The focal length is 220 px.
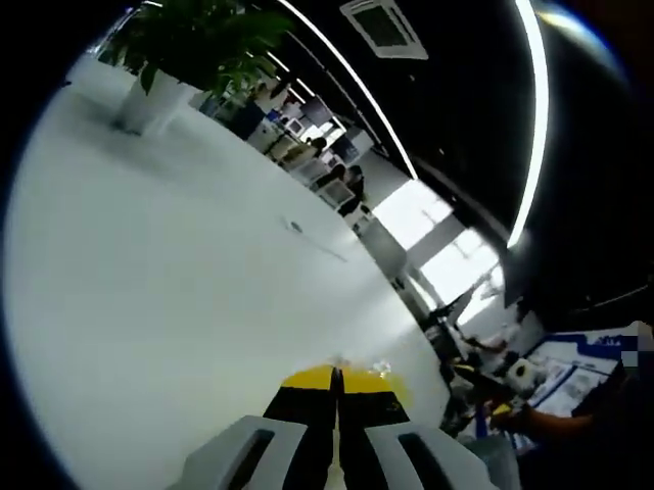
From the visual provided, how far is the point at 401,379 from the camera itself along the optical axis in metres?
0.414

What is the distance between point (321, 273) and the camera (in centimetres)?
48.0

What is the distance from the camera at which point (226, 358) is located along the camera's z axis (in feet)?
0.540

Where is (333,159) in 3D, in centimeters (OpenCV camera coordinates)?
(-8.3, -192.4, 354.1)

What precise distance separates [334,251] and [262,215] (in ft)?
0.980

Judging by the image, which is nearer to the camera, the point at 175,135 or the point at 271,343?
the point at 271,343

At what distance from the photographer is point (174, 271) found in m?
0.173

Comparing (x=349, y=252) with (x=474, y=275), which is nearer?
(x=349, y=252)

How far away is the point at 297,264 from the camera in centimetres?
41.5

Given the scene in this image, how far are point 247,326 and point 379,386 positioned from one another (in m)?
0.174

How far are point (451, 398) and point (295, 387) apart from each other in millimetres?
770

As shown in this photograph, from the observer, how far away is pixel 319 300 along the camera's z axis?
38.7 centimetres

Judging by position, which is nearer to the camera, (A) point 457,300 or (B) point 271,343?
(B) point 271,343

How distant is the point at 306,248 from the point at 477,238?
16.968 ft

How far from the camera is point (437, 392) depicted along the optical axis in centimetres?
53.1

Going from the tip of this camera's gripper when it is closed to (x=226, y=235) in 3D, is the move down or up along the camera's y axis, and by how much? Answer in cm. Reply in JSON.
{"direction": "up", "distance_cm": 9.8}

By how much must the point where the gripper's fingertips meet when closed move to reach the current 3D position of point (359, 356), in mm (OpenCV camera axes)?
(39, 106, 230)

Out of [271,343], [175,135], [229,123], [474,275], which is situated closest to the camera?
[271,343]

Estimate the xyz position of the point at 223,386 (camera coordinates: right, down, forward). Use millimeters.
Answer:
(-96, 99, 142)

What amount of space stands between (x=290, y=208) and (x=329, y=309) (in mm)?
373

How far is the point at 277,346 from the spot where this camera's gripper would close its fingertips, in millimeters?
131

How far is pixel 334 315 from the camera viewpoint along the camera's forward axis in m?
0.393

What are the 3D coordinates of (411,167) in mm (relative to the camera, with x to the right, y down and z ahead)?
(1866, -2542, 4905)

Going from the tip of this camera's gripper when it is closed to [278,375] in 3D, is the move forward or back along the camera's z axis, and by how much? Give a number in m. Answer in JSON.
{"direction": "forward", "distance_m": 0.076}

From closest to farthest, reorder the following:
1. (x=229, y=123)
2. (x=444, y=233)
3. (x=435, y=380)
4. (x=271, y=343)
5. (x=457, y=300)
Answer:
(x=271, y=343), (x=435, y=380), (x=457, y=300), (x=229, y=123), (x=444, y=233)

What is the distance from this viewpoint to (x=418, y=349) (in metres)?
0.685

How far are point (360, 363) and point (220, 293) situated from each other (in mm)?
249
